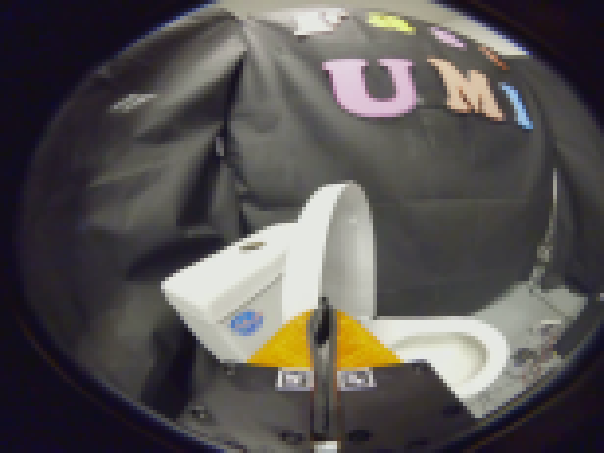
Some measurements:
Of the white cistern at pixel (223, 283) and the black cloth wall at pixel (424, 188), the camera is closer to the white cistern.
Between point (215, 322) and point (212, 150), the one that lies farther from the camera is point (212, 150).
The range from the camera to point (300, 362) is 0.075 m.
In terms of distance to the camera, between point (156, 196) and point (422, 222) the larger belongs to point (422, 222).
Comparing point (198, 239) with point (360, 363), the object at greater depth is point (198, 239).
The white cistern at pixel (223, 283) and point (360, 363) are 0.174 m apart.
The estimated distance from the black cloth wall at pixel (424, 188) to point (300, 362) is 0.663 m.
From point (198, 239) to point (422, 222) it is 0.663 m.
